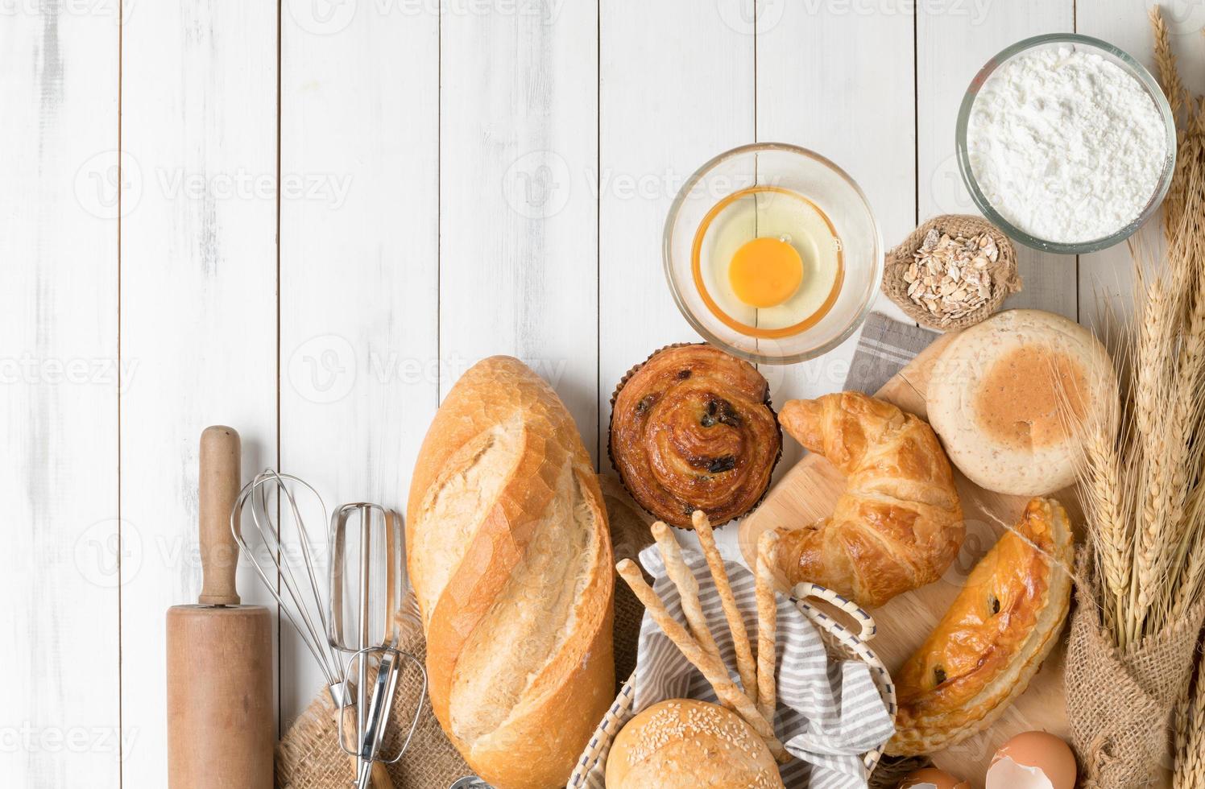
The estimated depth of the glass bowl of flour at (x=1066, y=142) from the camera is 64.5 centimetres.
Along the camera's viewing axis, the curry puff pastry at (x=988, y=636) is 63.8 centimetres out.
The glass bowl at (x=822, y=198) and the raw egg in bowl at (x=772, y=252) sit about 4.3 centimetres from each other.
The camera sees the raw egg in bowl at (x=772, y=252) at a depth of 67.8 centimetres.
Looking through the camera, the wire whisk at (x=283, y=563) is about 71.7 centimetres away.
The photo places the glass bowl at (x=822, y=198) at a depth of 68.5 centimetres.
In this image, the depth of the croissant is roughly 65.0 centimetres.
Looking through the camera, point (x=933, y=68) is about 71.2 centimetres away.
